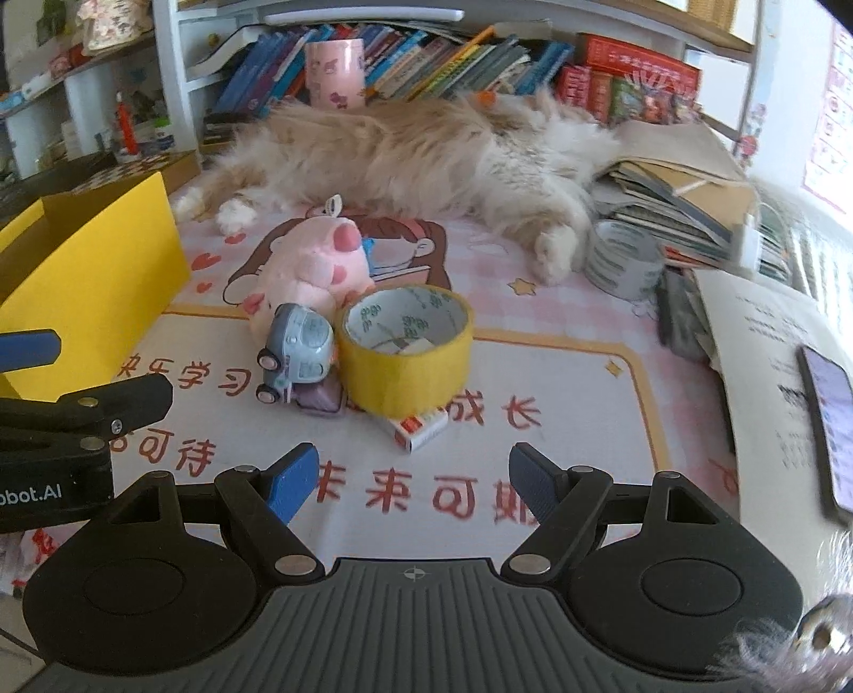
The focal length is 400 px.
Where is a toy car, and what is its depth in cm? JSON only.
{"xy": [297, 352], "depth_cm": 20.3}
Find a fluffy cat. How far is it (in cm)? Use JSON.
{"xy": [511, 162], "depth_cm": 37.4}
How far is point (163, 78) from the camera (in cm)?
45.6
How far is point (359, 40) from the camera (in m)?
0.441
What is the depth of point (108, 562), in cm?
4.4
